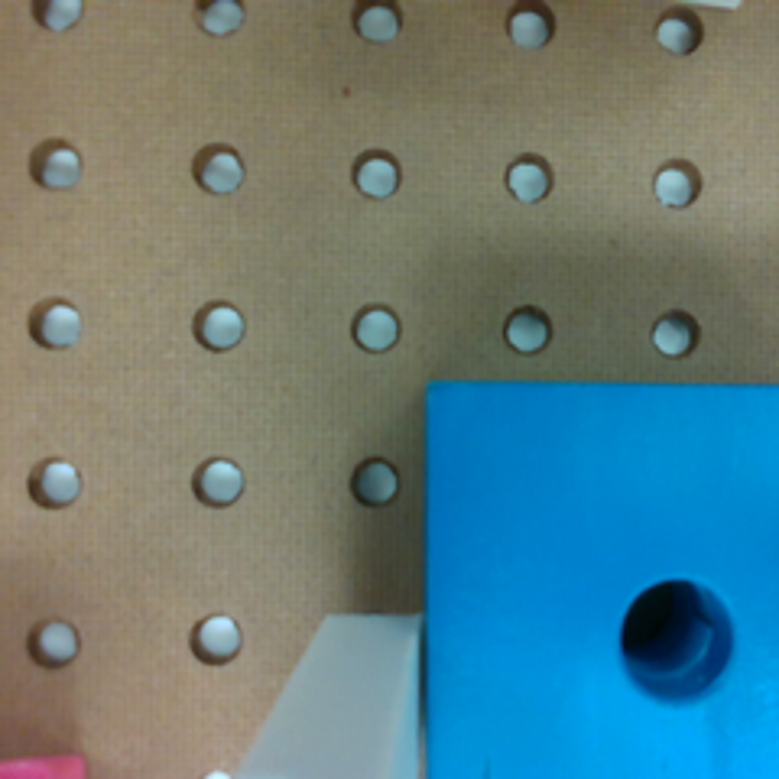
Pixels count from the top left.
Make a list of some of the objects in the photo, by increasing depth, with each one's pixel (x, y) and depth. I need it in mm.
- white object: [60, 482]; 162 mm
- white object: [60, 326]; 163 mm
- white object: [60, 167]; 163 mm
- white object: [219, 637]; 164 mm
- white object: [222, 482]; 165 mm
- white object: [222, 329]; 165 mm
- white object: [222, 173]; 165 mm
- white object: [378, 176]; 167 mm
- white object: [378, 329]; 167 mm
- white object: [527, 180]; 170 mm
- white object: [530, 30]; 170 mm
- white object: [673, 186]; 172 mm
- white object: [676, 37]; 172 mm

